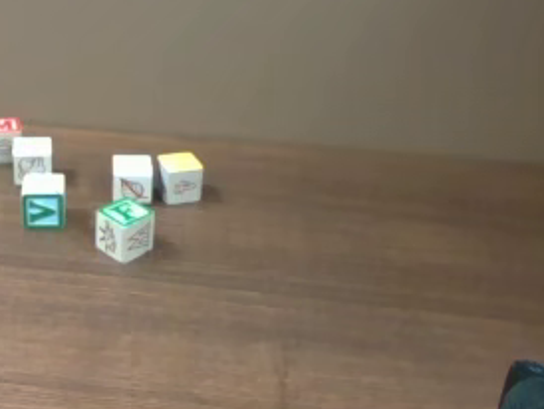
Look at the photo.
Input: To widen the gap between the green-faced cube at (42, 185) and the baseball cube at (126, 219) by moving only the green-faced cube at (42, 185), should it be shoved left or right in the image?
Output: left
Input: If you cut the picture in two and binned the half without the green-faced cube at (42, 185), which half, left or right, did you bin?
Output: right
